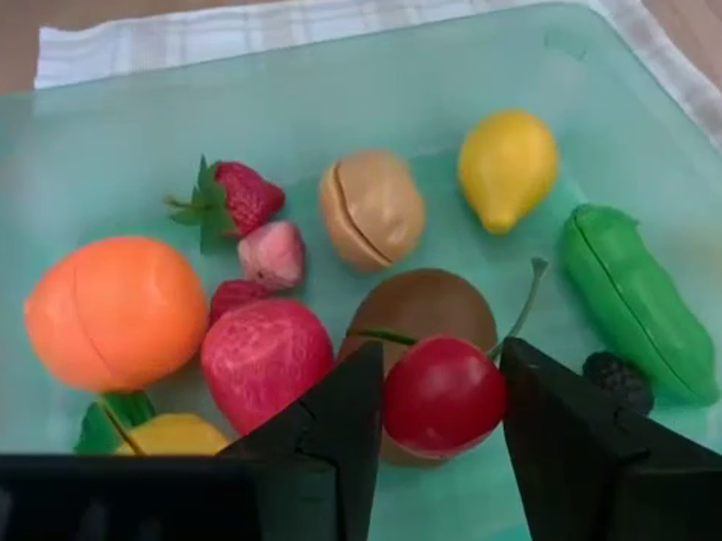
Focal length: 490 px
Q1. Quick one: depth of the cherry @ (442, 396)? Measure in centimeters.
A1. The depth is 8.9 centimeters.

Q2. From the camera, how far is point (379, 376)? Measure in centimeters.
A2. Depth: 9.1 centimeters.

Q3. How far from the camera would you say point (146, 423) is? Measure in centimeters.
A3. It's about 15.1 centimeters away.

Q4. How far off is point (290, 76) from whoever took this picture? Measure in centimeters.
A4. Roughly 20.5 centimeters.

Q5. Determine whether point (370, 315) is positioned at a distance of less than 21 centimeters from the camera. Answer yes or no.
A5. Yes

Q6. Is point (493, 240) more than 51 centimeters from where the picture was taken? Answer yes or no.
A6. No

